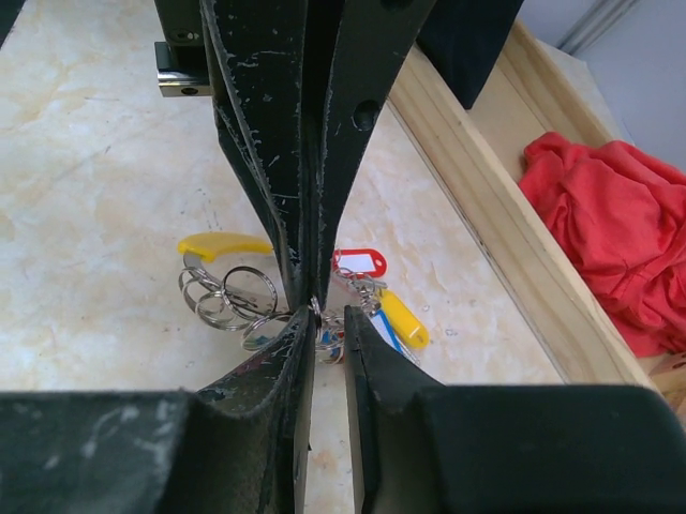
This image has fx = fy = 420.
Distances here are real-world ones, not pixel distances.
straight-line distance the spot at column 394, row 46 to the spot at column 543, row 197 - 32 centimetres
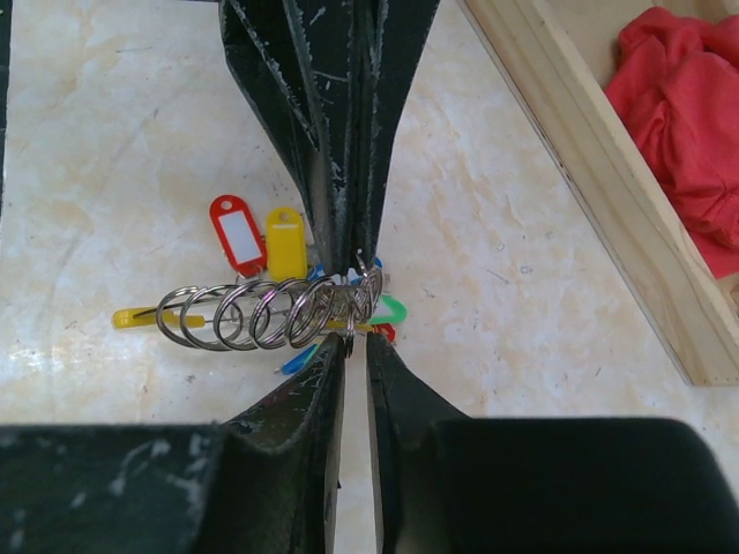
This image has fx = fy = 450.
straight-line distance the spot at column 396, row 521 to the spot at column 597, row 368 - 31 centimetres
